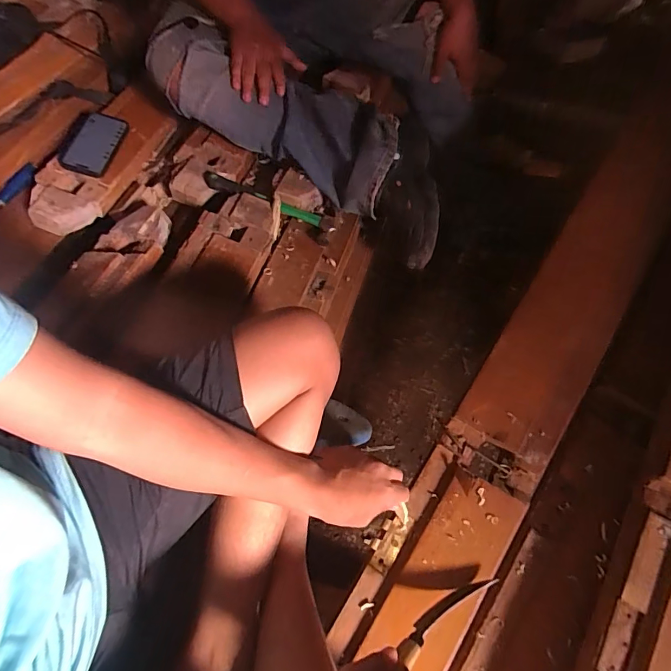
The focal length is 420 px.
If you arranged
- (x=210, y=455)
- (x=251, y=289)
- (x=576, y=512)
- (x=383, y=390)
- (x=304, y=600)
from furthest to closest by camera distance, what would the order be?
1. (x=383, y=390)
2. (x=251, y=289)
3. (x=576, y=512)
4. (x=304, y=600)
5. (x=210, y=455)

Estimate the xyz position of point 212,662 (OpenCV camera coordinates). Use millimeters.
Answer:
(-124, 330, 422)

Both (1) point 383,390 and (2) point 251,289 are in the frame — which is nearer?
(2) point 251,289

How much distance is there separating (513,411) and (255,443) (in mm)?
351

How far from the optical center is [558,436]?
0.56 meters

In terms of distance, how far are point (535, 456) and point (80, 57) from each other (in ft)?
4.17

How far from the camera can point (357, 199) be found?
2.462 feet

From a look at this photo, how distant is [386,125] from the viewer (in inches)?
29.72

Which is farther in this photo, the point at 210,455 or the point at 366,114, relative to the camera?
the point at 366,114

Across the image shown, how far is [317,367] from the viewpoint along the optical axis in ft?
1.58

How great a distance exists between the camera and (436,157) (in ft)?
3.45

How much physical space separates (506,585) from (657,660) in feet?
0.50

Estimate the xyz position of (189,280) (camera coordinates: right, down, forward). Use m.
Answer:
(-0.242, -0.090, 0.710)

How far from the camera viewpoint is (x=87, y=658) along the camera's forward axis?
1.088 ft

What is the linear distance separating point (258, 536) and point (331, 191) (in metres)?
0.60

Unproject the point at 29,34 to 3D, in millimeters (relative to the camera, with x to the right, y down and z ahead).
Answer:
(-643, -633, 908)

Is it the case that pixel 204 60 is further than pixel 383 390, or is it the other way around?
pixel 383 390

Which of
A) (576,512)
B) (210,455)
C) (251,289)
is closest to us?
(210,455)

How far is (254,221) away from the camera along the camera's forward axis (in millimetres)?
770

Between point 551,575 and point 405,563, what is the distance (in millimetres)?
184

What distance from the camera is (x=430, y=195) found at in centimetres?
72.1

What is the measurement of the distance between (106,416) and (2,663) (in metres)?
0.17

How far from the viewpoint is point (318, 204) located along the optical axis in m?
0.84
